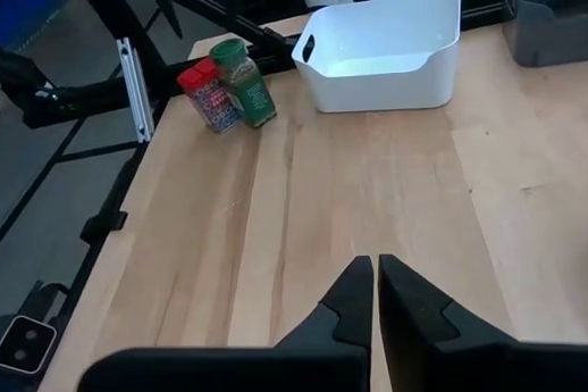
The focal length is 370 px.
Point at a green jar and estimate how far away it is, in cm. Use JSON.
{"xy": [238, 74], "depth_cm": 45.1}
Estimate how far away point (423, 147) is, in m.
0.414
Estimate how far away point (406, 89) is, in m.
0.433
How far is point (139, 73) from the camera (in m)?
0.556
